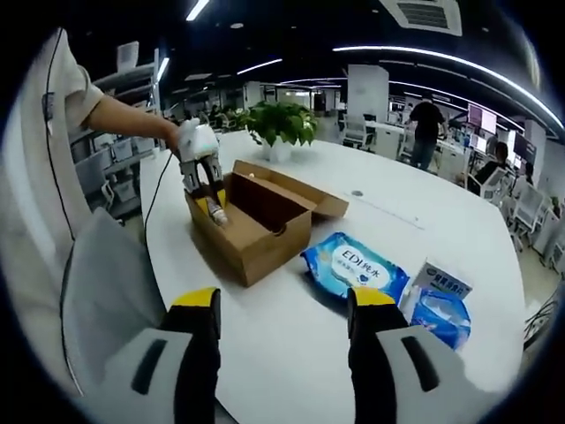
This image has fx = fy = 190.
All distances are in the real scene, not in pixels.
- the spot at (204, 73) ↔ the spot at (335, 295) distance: 275.5 inches.
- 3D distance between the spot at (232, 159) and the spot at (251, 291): 31.2 inches.
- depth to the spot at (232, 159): 37.0 inches.
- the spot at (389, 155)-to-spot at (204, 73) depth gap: 77.3 inches.
